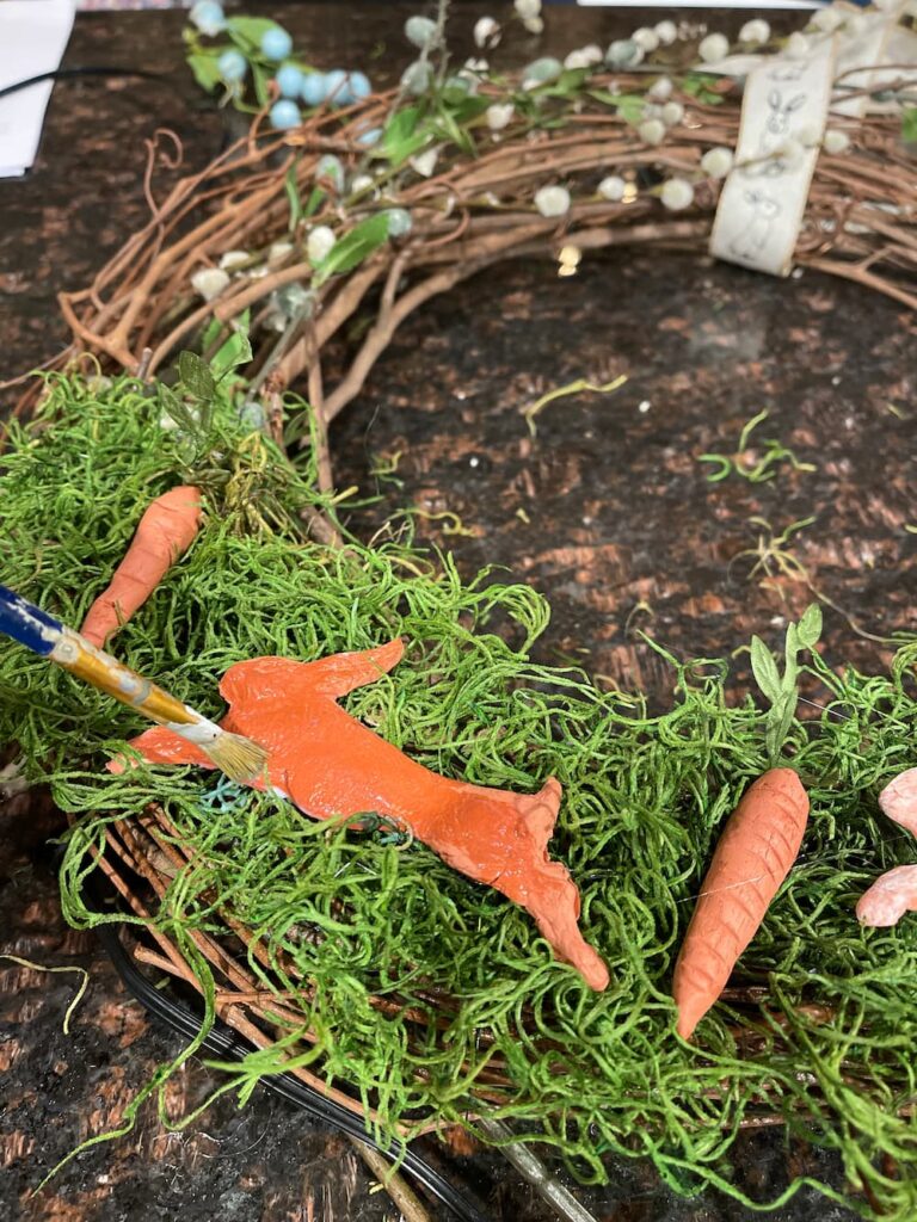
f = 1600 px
Input: How far apart are the green leaf seen at column 354, row 247 and the carrot with ridged texture seen at column 739, row 889 in real space, point to point (inches)? Round it. Number only.
Output: 10
Input: Which is farther out, the green leaf seen at column 354, row 247 or the carrot with ridged texture seen at column 739, row 889?
Output: green leaf
Input: I'm trying to figure out if the spot at pixel column 365, row 482 or the spot at pixel column 414, row 961 is closer to the camera. Which?
Output: spot at pixel column 414, row 961
